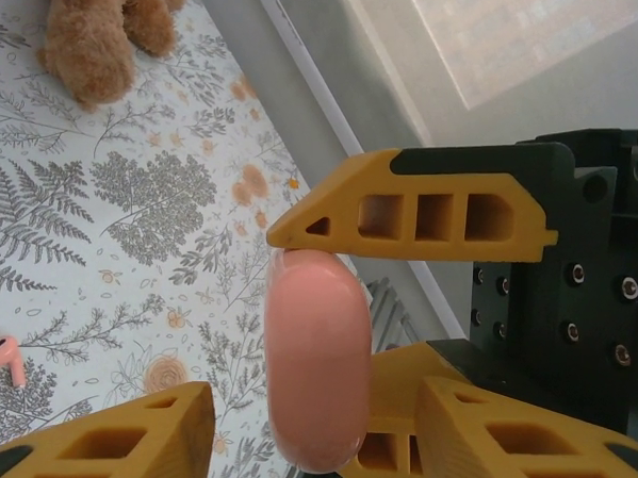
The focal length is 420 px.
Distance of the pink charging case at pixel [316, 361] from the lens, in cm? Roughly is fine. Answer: approx. 8 cm
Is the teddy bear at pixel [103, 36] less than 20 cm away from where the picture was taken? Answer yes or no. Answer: no
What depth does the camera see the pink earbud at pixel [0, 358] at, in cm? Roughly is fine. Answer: approx. 23 cm
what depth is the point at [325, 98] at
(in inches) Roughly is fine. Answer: approx. 28 in
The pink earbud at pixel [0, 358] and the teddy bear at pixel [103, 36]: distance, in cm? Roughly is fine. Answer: approx. 25 cm
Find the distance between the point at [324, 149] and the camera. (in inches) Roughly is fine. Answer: approx. 29 in
